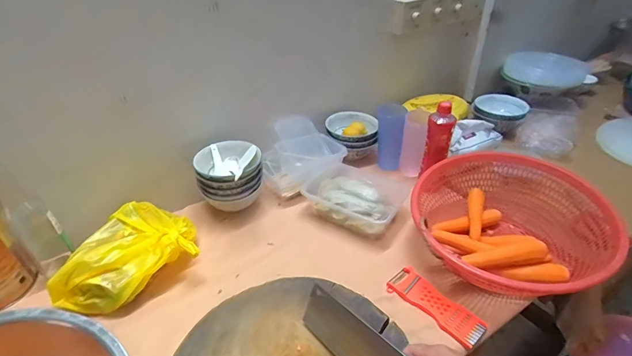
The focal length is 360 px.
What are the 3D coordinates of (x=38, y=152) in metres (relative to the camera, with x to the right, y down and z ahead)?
(-0.559, -0.052, 0.717)

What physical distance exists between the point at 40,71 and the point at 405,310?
2.741 feet

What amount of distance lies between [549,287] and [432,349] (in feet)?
0.806

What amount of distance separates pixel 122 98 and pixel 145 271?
354mm

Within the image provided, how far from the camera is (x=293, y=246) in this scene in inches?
29.76

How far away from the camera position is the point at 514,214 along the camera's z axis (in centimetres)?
79.4

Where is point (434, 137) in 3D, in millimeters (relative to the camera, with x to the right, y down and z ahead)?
(272, -92, 819)

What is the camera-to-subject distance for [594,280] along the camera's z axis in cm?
52.8

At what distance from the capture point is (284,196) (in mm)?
888

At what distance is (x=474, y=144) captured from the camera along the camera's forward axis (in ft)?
3.068

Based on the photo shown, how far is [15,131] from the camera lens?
2.278ft

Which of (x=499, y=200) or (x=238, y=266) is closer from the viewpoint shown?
(x=238, y=266)

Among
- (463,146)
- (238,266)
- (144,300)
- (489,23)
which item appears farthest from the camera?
(489,23)

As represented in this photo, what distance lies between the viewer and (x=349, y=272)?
0.697 metres

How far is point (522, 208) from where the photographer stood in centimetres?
79.1

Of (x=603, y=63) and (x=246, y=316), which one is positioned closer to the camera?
(x=246, y=316)

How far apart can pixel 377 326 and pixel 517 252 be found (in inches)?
11.55

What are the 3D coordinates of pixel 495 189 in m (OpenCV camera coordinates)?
(0.418, 0.027, 0.831)

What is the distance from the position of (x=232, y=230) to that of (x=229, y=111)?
38.1 centimetres

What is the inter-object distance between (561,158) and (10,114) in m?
1.357

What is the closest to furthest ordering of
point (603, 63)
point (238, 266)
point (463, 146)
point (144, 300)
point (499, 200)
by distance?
point (144, 300), point (238, 266), point (499, 200), point (463, 146), point (603, 63)

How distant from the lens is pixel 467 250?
0.655 m

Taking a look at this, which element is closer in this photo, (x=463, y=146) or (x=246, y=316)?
(x=246, y=316)
